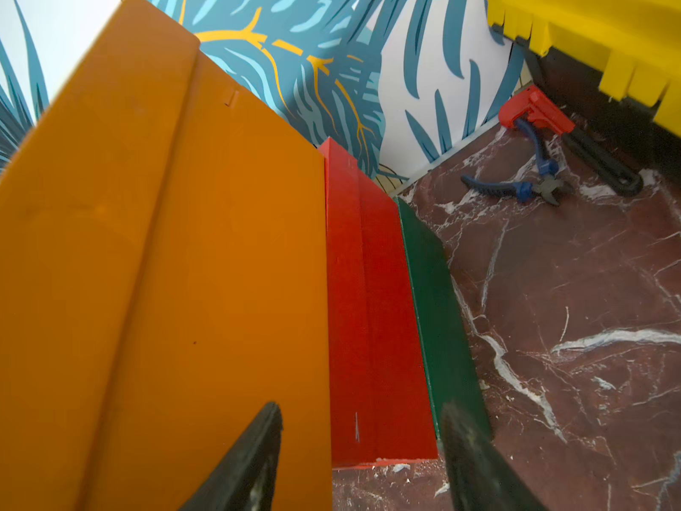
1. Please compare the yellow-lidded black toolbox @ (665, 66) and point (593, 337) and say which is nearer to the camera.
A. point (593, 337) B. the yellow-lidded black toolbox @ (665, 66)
B. the yellow-lidded black toolbox @ (665, 66)
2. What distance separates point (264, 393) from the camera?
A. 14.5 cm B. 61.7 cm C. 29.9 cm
A. 14.5 cm
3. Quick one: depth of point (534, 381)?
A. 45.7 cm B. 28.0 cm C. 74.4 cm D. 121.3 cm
B. 28.0 cm
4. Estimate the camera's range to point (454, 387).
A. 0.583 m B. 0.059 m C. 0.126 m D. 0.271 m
D. 0.271 m
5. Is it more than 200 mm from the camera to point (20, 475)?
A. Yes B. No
B. No
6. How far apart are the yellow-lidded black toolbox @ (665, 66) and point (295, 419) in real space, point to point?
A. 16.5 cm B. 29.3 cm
B. 29.3 cm
